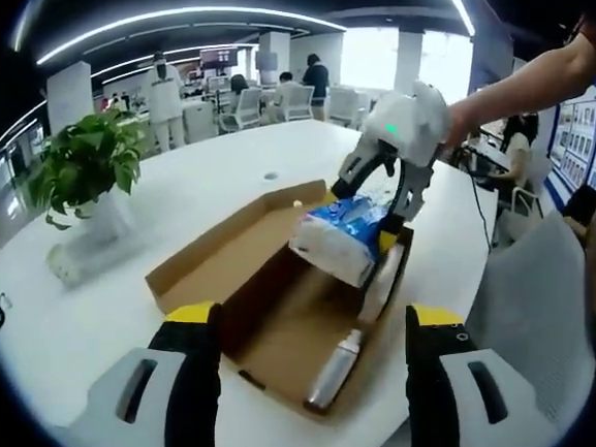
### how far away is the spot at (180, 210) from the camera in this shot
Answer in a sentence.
Along the camera's viewing axis, the spot at (180, 210) is 499 mm out.

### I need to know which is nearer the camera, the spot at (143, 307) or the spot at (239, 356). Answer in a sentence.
Looking at the spot at (143, 307) and the spot at (239, 356), the camera sits closer to the spot at (239, 356).

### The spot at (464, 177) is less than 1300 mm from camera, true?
yes

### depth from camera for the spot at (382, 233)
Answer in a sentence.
The camera sees the spot at (382, 233) at a depth of 233 mm.

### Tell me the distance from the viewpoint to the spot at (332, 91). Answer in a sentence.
From where the picture was taken, the spot at (332, 91) is about 3264 mm away.

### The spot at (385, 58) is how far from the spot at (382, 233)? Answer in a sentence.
The spot at (385, 58) lies at a distance from the spot at (382, 233) of about 5553 mm.

